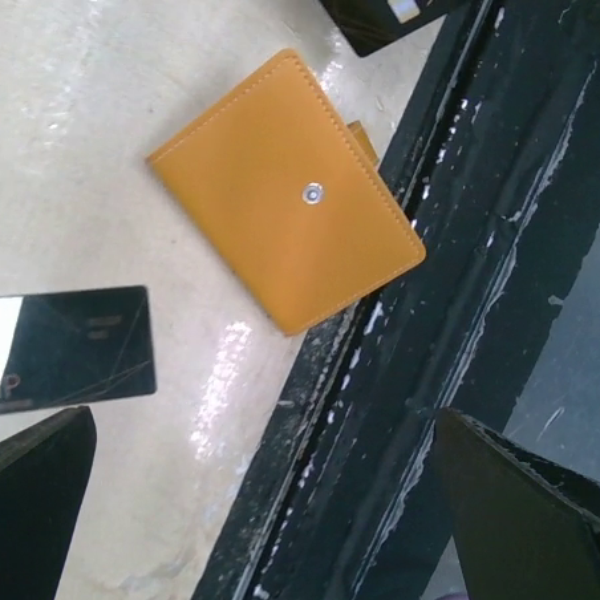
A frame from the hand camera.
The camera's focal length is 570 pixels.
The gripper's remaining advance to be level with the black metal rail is 5.7 inches.
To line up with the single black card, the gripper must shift left.
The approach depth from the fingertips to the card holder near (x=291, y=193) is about 4.6 inches.
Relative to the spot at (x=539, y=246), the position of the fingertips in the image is lower.
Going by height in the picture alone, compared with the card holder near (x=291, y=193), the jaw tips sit lower.
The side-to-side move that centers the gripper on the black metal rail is 3.9 inches right.
